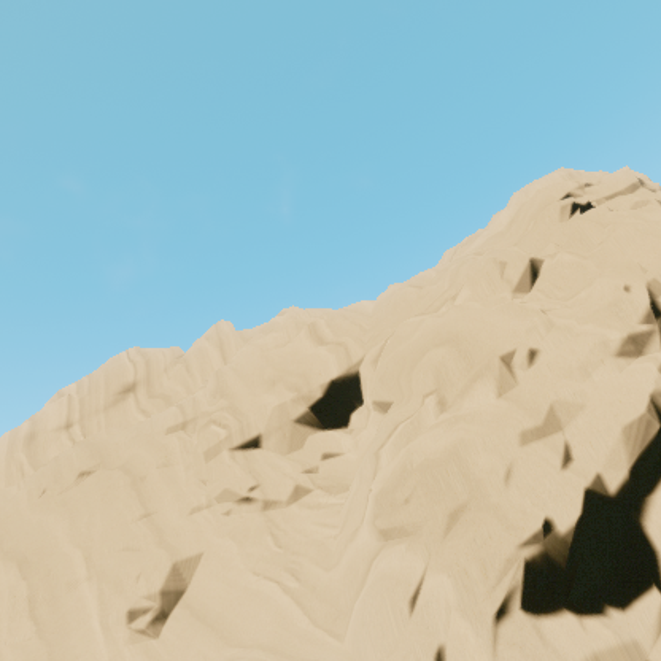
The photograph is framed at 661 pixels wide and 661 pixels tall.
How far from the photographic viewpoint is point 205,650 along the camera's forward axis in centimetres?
1297

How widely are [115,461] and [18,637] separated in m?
7.61

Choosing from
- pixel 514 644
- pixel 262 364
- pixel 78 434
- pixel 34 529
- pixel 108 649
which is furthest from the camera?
pixel 78 434

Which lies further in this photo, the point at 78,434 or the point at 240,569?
the point at 78,434

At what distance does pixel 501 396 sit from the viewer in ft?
39.7

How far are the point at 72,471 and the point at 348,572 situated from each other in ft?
41.8

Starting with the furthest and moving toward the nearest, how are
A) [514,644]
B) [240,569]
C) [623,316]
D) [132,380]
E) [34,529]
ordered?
[132,380]
[34,529]
[240,569]
[623,316]
[514,644]

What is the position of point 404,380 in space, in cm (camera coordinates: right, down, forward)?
(214, 139, 1477)

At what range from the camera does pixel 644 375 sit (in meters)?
11.1

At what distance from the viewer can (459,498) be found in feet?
35.7

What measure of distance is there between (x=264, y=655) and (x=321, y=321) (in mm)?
11895

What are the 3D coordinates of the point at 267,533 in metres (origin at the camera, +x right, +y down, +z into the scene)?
(-1.85, 5.96, 15.91)

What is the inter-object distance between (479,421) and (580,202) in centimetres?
914

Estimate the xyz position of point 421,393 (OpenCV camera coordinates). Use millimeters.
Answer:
(2435, 1618, 13654)

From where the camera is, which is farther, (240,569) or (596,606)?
(240,569)

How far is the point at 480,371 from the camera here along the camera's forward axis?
1262 cm

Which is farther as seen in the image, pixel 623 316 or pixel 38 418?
pixel 38 418

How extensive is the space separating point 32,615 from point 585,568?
44.1 feet

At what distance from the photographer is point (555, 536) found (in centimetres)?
997

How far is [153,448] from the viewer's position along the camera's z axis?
20.1m

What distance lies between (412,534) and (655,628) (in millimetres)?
4567

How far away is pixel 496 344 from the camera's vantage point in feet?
42.0

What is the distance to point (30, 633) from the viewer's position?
1367cm
